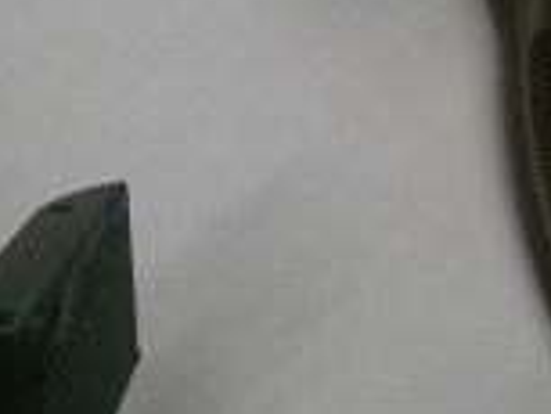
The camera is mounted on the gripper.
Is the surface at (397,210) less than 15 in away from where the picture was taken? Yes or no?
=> Yes.
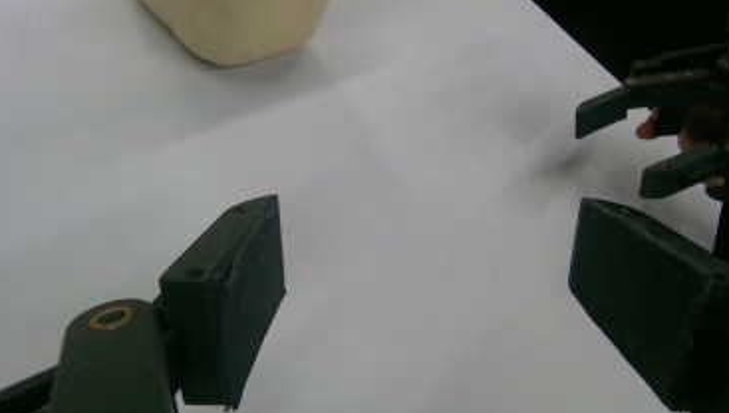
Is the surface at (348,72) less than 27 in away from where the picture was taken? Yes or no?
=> Yes.
